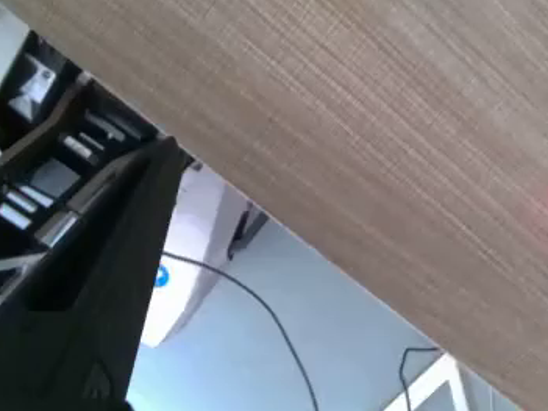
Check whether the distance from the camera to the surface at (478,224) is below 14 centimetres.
No.

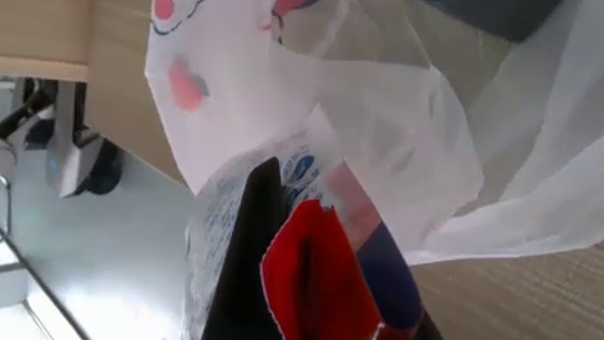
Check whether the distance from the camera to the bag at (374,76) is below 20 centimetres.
No.

